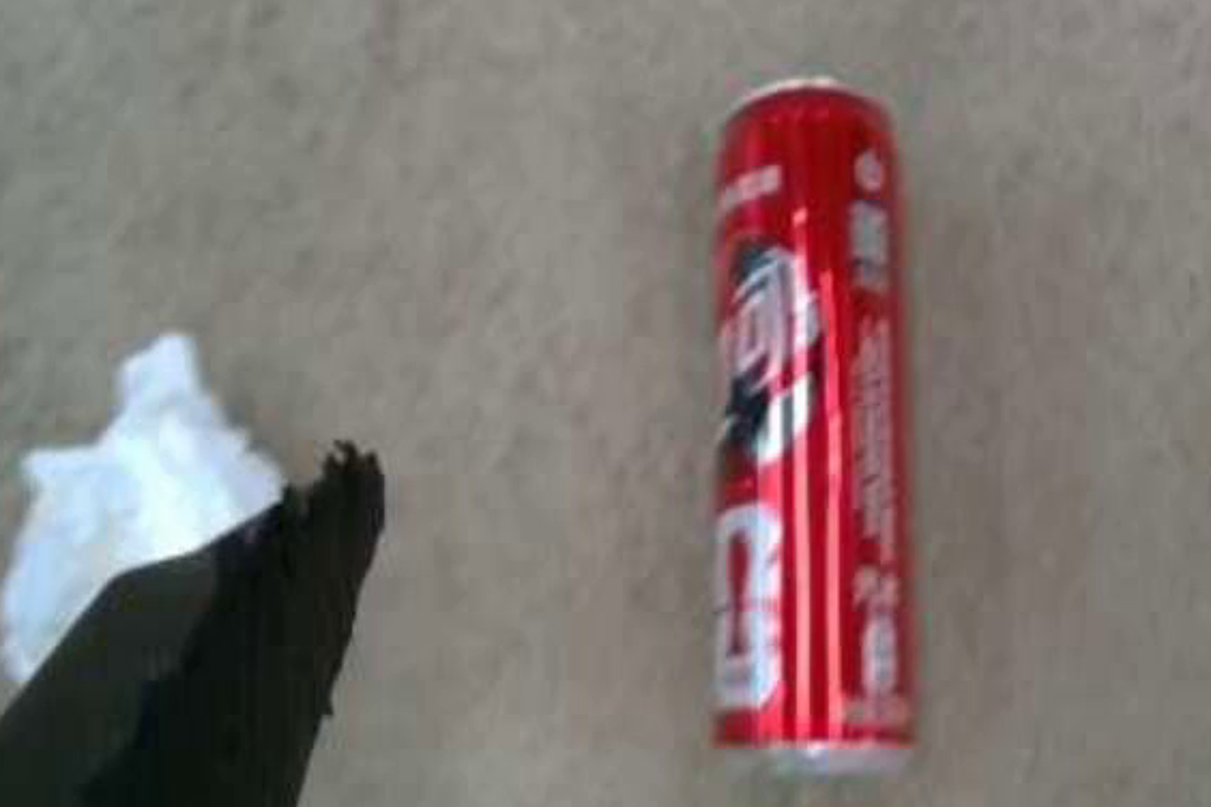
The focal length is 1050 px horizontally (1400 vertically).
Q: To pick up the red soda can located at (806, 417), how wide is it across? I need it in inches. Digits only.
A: 2.0
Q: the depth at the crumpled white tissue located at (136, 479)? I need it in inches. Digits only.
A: 13.2
